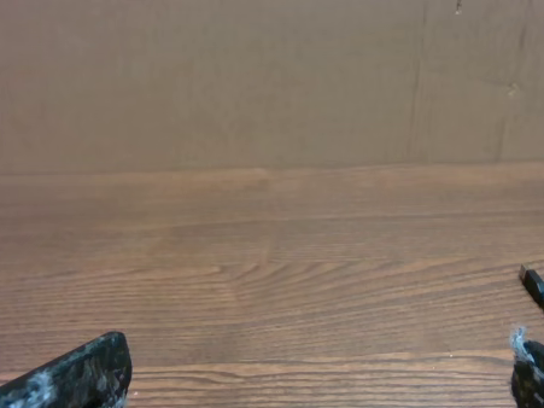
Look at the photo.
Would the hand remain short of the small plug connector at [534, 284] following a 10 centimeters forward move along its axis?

Yep.

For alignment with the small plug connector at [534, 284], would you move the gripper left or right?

Right.

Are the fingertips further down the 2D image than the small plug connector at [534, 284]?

Yep.

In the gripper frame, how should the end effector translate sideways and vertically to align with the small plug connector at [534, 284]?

Right: 18.7 centimeters and down: 13.7 centimeters.

